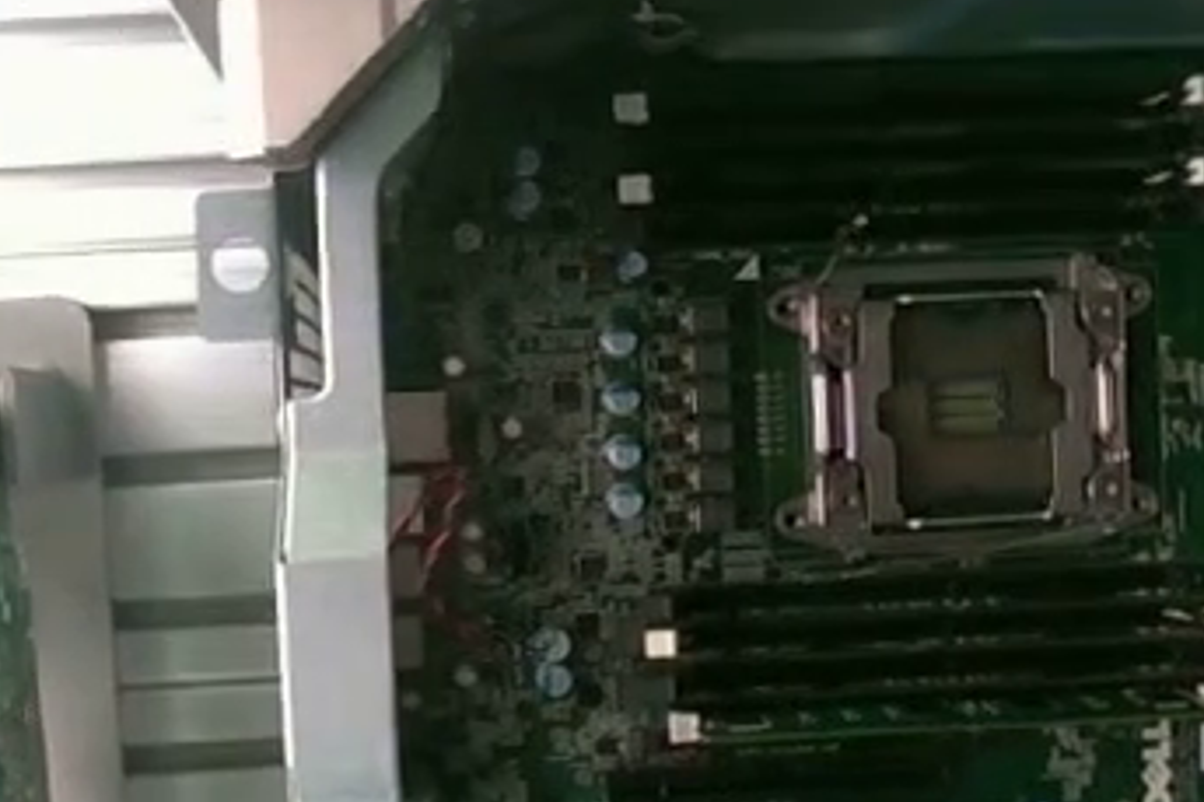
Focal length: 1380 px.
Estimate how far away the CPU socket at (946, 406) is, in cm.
36.8
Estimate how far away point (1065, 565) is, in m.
0.36
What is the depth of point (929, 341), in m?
0.36
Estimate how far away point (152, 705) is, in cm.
37.8
